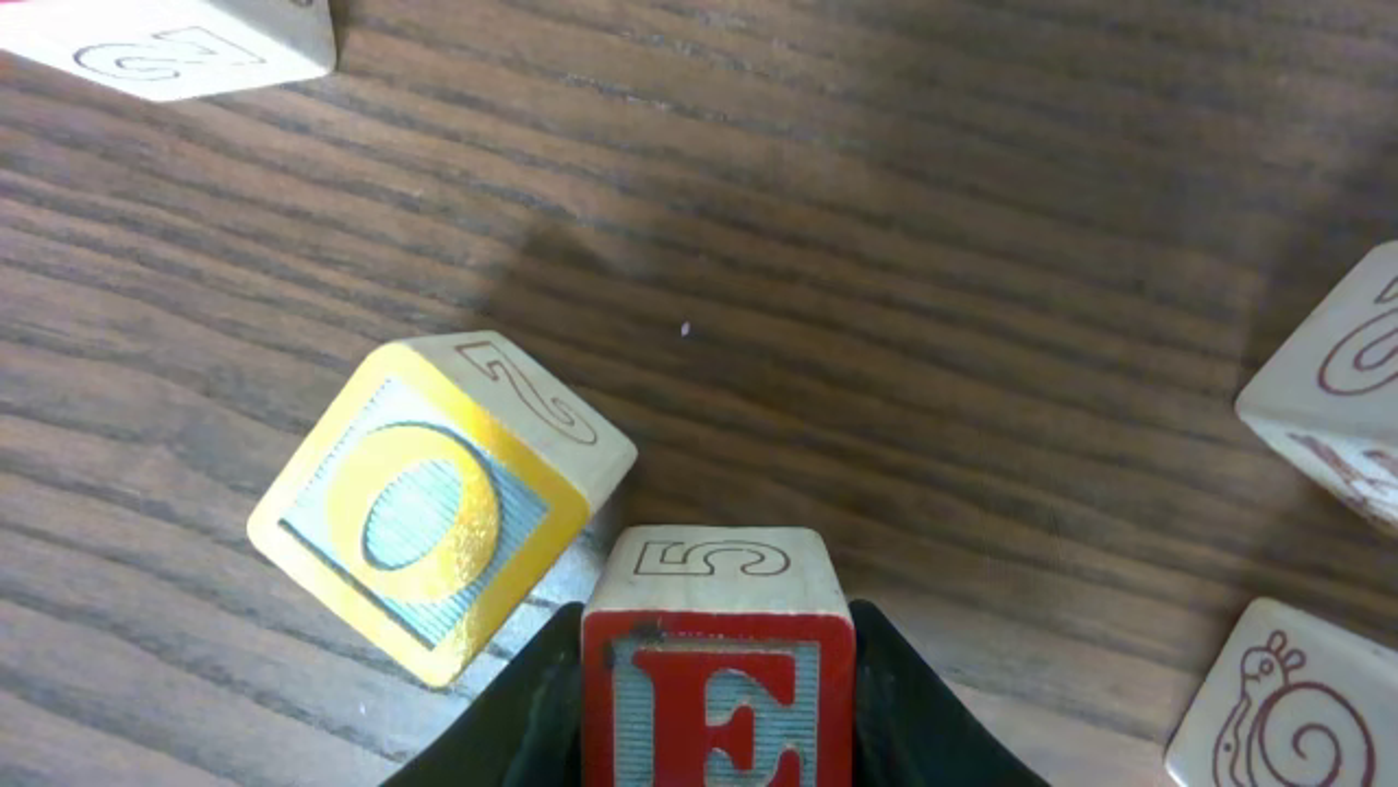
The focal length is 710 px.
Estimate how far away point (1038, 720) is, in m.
0.106
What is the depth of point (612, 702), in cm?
7.6
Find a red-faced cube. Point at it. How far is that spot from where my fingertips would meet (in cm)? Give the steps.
Where the fingertips would meet: pixel (697, 645), depth ≈ 9.5 cm
Red-faced cube: pixel (715, 619), depth ≈ 7.6 cm
Ahead = object depth - fingertip depth = 7.6 - 9.5 = -1.9 cm
Right of the fingertips ≈ 0.2 cm
Down from the fingertips ≈ -1.0 cm
Total distance = sqrt(ahead^2 + right^2 + down^2) = sqrt((-1.9)^2 + 0.2^2 + (-1.0)^2) = 2.2 cm
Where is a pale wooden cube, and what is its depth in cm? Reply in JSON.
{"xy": [171, 51], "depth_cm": 9.0}
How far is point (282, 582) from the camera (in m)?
0.112
